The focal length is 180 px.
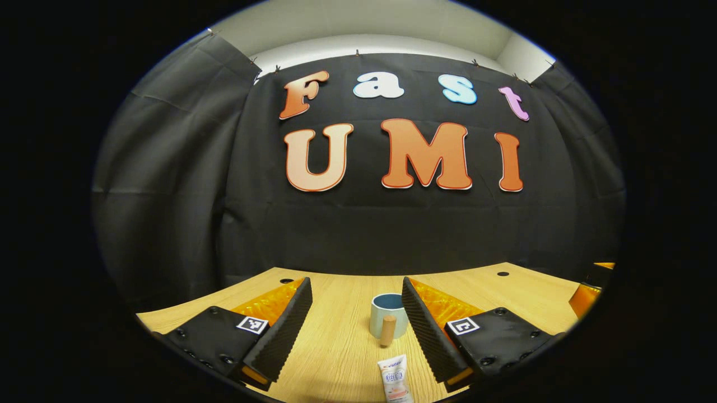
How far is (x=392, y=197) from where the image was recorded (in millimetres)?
702

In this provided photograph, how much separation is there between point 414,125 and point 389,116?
0.413ft

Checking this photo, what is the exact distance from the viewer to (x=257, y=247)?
2.524 ft

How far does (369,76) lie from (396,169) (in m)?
0.614

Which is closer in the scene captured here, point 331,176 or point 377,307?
point 377,307

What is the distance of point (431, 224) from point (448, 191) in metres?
0.171

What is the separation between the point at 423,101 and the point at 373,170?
1.564ft

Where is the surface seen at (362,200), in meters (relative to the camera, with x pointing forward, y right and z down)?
(0.715, 0.015, -0.021)

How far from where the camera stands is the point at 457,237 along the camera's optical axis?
67.2cm

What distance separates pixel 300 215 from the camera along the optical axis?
744 millimetres

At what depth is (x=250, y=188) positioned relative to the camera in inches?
29.74

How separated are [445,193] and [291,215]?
66.6 cm

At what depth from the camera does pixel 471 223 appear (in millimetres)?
655

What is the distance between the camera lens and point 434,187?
2.235ft

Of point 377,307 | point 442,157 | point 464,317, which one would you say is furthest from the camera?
point 442,157

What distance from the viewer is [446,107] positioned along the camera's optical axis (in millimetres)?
673

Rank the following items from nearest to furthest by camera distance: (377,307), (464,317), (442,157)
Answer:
1. (464,317)
2. (377,307)
3. (442,157)

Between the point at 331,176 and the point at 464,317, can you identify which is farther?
the point at 331,176

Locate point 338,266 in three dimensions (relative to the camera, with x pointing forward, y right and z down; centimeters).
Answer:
(72.8, -8.5, 30.3)

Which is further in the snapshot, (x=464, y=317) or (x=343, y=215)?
(x=343, y=215)

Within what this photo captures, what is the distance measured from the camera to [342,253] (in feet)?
2.378

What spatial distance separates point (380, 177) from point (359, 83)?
58.6 centimetres

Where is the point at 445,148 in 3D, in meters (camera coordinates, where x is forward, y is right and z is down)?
(0.665, 0.371, -0.275)
